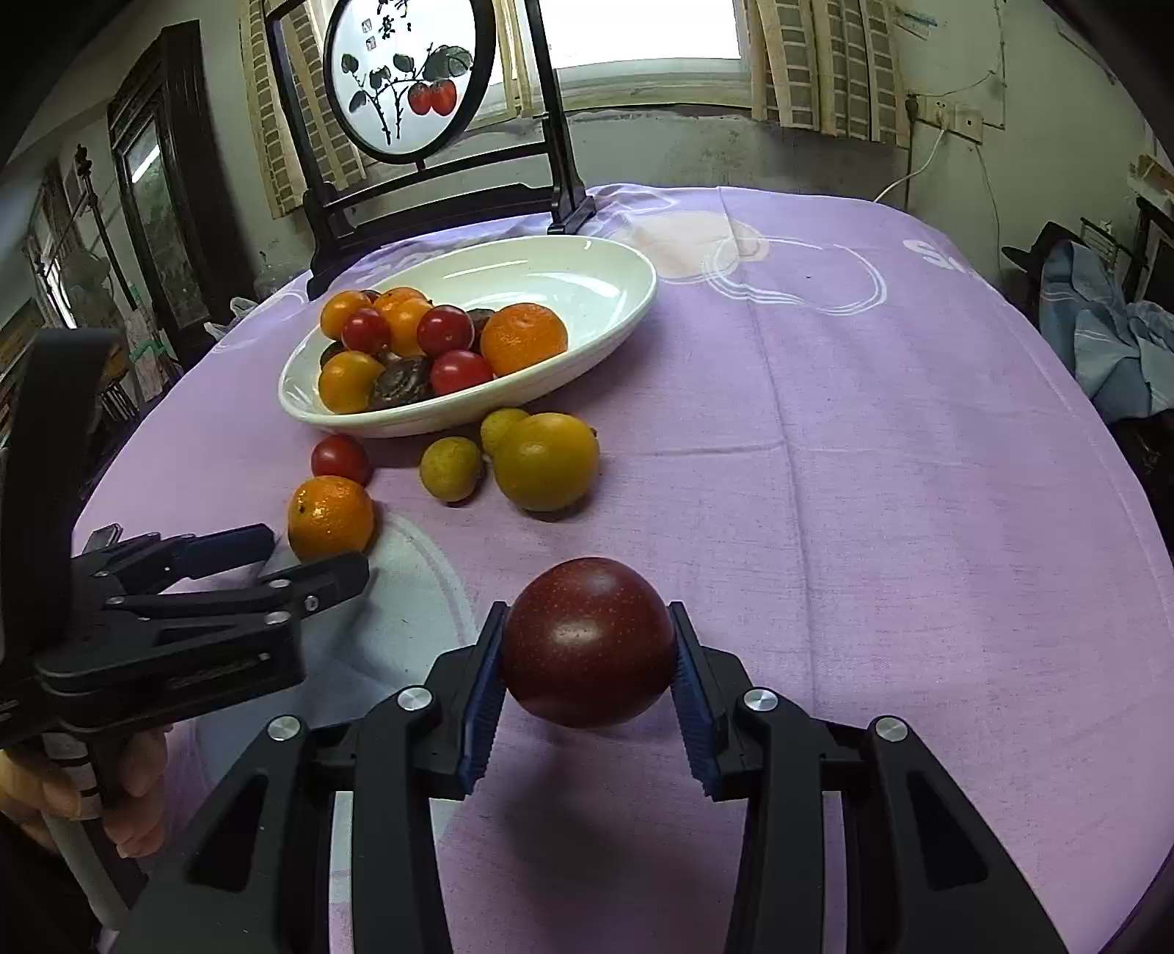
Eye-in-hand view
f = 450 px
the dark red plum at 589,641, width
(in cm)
4 cm
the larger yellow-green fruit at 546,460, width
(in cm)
4 cm
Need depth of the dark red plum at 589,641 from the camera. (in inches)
4 in
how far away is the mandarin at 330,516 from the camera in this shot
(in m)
0.16 m
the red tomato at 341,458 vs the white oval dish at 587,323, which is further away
the white oval dish
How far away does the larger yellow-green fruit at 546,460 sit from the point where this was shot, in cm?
16 cm
